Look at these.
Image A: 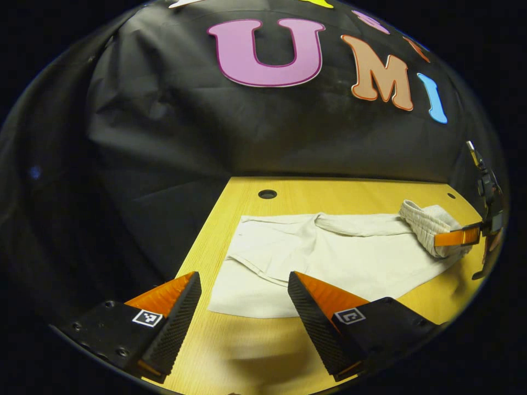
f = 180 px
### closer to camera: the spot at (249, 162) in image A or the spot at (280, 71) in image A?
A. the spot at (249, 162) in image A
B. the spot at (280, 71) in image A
B. the spot at (280, 71) in image A

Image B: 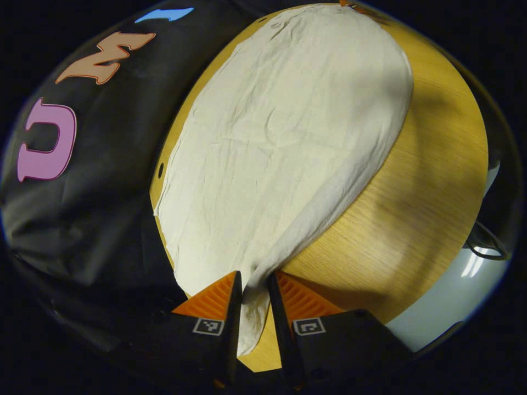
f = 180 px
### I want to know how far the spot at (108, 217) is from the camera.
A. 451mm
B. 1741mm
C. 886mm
A. 451mm

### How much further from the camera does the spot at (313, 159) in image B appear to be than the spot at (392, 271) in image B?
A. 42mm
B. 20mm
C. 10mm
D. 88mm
A. 42mm

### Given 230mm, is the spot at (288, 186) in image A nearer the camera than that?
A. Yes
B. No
B. No

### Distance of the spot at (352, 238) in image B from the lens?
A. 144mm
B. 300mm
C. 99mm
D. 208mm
C. 99mm

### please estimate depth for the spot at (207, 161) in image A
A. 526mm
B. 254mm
A. 526mm

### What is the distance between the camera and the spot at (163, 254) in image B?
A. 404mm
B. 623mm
B. 623mm

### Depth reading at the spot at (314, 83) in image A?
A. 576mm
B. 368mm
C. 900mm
B. 368mm

